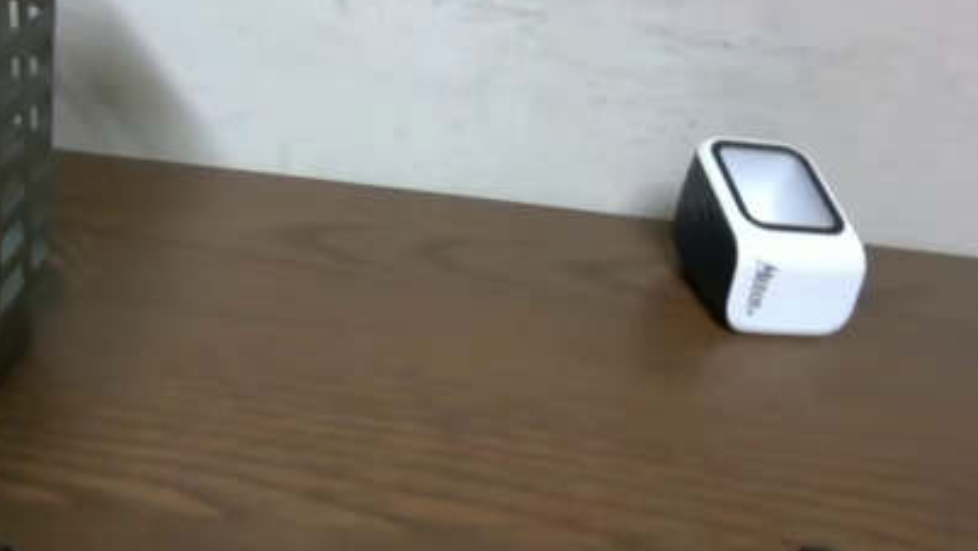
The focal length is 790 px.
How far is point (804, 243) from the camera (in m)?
0.473
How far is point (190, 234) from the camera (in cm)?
51.4
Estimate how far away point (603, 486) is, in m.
0.361
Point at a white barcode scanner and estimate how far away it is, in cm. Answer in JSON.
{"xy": [768, 243], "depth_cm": 47.0}
